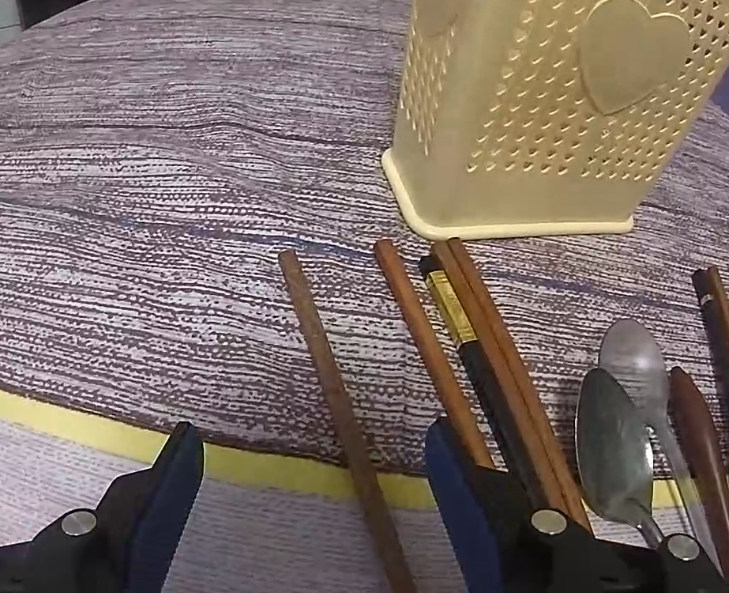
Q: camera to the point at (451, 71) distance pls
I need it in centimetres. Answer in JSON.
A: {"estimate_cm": 14.8}
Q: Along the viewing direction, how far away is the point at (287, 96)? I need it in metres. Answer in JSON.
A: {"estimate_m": 0.257}
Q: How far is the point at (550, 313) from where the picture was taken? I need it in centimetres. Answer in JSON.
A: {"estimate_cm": 18.7}
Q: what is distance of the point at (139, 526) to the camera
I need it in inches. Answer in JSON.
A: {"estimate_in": 2.7}
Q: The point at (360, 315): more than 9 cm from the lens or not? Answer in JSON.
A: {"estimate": true}
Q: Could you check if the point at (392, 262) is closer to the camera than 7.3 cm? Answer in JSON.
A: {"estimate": false}
